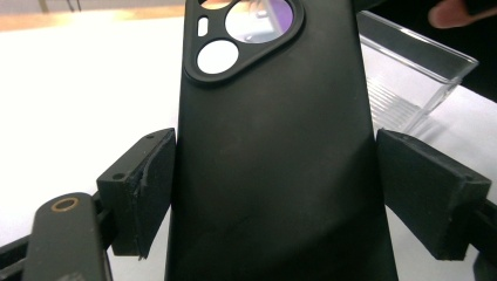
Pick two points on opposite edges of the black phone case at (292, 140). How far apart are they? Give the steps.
True span: about 6.5 cm
Endpoints: (178, 140), (373, 140)
Apparent span = 373 - 178 = 195 px
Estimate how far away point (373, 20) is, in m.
0.313
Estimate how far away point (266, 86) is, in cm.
8.9
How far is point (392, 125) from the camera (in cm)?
27.0
